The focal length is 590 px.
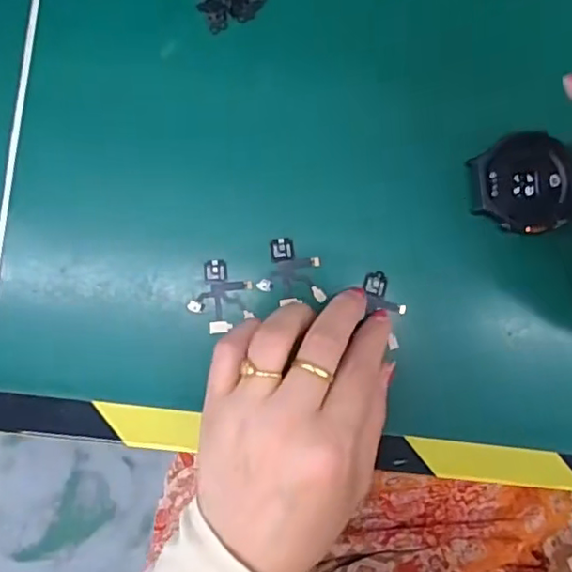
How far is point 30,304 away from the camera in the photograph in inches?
11.32

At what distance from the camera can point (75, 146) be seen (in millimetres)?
291

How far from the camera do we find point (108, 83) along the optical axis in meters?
0.293

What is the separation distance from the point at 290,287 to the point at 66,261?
11.1 centimetres

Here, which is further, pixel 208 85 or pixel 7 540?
pixel 7 540

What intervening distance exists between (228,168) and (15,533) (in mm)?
985

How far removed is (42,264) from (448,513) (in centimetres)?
33.1

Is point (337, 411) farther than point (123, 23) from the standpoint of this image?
No

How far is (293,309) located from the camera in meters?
0.263

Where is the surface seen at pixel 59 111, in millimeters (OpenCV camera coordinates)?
(-112, -86, 291)

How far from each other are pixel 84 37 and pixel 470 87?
0.202m

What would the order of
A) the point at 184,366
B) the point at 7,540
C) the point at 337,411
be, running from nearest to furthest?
the point at 337,411, the point at 184,366, the point at 7,540

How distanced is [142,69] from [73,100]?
0.037 metres

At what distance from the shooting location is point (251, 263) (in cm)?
29.1

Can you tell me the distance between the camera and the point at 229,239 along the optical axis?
29.1 cm

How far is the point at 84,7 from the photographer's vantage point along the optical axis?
295 millimetres

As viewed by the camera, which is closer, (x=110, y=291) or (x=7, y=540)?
(x=110, y=291)

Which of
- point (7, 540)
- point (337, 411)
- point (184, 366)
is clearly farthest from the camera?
point (7, 540)

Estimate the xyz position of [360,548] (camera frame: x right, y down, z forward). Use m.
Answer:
(0.052, 0.184, 0.414)

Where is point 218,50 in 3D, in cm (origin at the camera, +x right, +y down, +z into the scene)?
(-3.4, -12.0, 29.8)

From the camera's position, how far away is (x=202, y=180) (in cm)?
29.3

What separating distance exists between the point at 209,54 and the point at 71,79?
6.9cm

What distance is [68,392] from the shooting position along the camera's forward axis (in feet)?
0.932
